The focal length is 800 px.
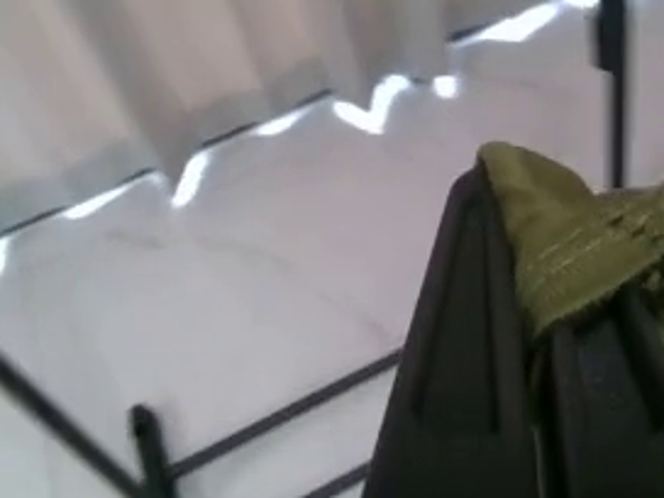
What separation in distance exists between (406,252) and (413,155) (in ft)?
0.805

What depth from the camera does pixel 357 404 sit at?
1.168m

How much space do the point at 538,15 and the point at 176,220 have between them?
872 millimetres

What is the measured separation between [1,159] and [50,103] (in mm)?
148

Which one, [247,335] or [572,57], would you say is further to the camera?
[572,57]

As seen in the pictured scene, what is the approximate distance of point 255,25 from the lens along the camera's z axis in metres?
1.488

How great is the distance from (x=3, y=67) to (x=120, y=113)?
19.7cm

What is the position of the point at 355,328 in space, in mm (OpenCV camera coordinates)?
(43, 124, 1259)

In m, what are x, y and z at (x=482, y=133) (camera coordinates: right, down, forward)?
(0.292, -0.223, 1.482)

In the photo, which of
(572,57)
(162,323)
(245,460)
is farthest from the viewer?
(572,57)

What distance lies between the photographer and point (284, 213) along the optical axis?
1.474 meters

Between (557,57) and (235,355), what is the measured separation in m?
0.886

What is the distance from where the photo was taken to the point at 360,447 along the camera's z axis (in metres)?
1.122

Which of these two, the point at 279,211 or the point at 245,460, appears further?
the point at 279,211

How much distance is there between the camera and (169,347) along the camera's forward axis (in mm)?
1336

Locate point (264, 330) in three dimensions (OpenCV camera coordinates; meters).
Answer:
(-0.100, 0.130, 1.305)

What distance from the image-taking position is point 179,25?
1446mm

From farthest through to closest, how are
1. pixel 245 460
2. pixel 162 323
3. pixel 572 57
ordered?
pixel 572 57 → pixel 162 323 → pixel 245 460

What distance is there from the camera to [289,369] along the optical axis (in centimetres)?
124.1

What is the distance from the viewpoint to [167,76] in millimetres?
1506

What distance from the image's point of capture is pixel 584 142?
4.570 feet

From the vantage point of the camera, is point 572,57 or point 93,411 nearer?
point 93,411

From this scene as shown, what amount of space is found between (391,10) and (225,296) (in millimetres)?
623
